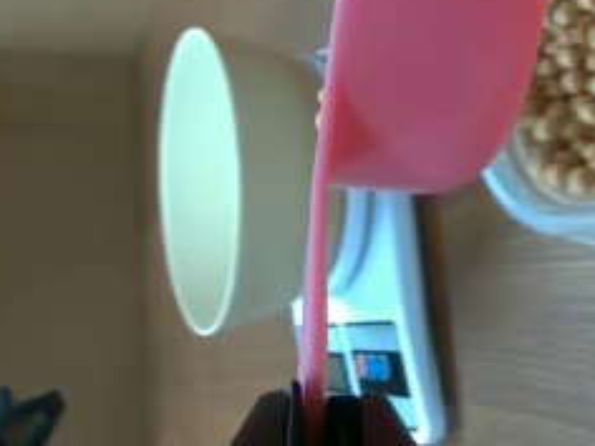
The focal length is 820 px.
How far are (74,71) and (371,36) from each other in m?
1.15

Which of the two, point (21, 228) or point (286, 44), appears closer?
point (286, 44)

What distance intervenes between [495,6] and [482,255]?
0.843ft

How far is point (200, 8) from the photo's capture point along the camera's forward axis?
0.85 m

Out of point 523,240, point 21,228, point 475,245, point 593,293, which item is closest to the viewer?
point 593,293

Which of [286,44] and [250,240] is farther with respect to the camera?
[286,44]

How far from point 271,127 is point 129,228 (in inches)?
33.88

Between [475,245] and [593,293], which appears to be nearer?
[593,293]

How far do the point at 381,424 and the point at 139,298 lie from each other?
1.15 metres

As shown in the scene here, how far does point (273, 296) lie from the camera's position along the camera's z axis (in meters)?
0.41

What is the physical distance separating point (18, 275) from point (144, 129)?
0.27 meters

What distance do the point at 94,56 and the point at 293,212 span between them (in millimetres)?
906

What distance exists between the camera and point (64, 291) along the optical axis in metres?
1.18

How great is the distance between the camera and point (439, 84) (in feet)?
0.42

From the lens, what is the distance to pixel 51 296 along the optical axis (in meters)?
1.17

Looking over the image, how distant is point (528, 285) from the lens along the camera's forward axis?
0.34 meters

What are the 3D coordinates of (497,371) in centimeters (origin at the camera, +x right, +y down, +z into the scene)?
(8.9, 6.5, 36.9)

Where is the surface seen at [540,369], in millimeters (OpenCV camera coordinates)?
(100, 59, 339)

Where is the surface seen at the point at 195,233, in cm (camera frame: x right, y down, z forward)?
(-6.3, 0.5, 52.1)

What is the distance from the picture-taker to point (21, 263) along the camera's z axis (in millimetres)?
1159

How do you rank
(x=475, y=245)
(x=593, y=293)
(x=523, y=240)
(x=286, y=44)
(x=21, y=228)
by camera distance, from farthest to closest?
(x=21, y=228)
(x=286, y=44)
(x=475, y=245)
(x=523, y=240)
(x=593, y=293)

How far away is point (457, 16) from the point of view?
0.13 metres

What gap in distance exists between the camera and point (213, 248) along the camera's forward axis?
516mm
